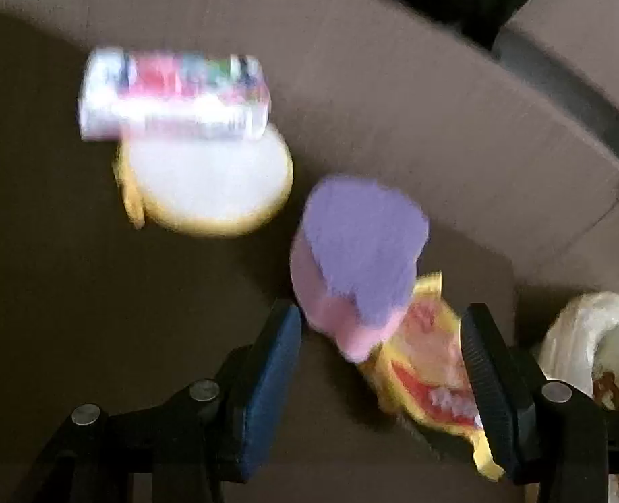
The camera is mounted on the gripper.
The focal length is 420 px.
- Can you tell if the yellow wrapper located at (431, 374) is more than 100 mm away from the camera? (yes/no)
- Yes.
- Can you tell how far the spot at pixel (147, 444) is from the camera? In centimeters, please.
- 7.3 cm.
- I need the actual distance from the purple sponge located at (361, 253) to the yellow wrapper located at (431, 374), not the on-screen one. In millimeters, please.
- 67 mm.
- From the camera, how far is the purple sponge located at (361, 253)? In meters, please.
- 0.192 m.
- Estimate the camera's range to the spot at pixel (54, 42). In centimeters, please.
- 24.3 cm.
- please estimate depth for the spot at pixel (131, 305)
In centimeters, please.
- 17.8 cm.
